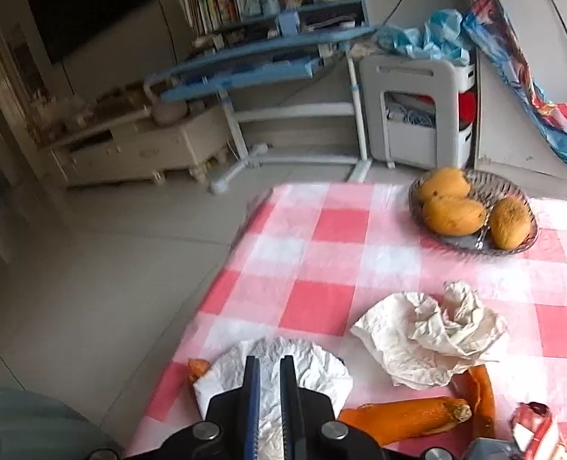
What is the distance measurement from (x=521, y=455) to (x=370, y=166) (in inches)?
50.06

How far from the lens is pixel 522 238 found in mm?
261

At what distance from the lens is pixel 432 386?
179 millimetres

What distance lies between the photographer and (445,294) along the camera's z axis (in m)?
0.226

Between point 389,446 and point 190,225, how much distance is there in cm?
119.4

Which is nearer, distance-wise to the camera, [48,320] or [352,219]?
[352,219]

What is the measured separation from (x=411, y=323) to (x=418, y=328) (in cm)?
1.3

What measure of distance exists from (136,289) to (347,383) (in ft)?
3.284

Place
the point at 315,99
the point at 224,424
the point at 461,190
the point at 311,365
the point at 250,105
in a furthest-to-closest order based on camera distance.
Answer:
the point at 250,105
the point at 315,99
the point at 461,190
the point at 311,365
the point at 224,424

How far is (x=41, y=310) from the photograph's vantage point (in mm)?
1085

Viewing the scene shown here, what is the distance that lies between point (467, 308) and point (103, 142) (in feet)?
6.535

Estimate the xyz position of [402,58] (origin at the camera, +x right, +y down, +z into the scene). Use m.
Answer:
(0.382, -0.571, 0.926)

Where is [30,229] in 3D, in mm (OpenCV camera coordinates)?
(-1802, -90, 1878)

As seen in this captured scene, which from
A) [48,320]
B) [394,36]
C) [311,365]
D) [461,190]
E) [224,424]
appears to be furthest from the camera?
[48,320]

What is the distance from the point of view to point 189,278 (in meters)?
1.014

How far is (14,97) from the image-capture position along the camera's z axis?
2.542m

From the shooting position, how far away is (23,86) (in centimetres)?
217.4

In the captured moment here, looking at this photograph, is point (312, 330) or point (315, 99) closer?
point (312, 330)

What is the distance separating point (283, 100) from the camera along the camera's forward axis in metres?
1.476

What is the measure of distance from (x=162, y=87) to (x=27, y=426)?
138.6 centimetres

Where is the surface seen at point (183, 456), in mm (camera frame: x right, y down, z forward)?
(-23, 51, 60)

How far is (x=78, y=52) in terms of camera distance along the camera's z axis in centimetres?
174.0

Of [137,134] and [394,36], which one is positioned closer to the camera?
[394,36]
